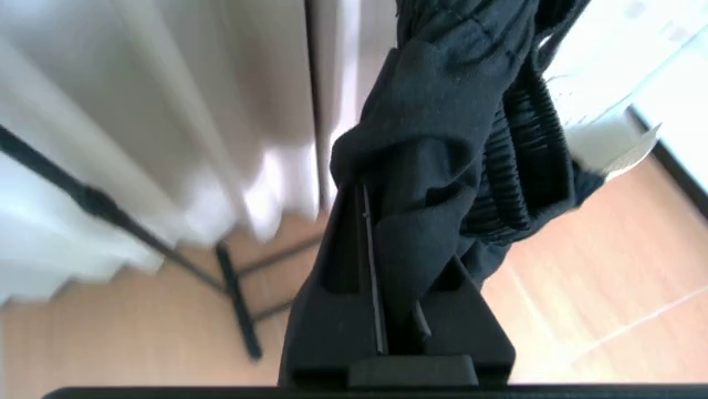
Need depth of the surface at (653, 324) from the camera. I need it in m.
That's 1.245m.
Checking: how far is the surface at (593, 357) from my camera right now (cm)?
119.3cm from the camera.
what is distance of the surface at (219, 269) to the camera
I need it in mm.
About 1263mm from the camera.
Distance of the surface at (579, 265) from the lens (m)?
About 1.327m from the camera.
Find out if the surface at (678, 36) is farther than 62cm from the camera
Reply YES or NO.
YES.
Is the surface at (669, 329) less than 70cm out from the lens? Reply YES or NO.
NO.
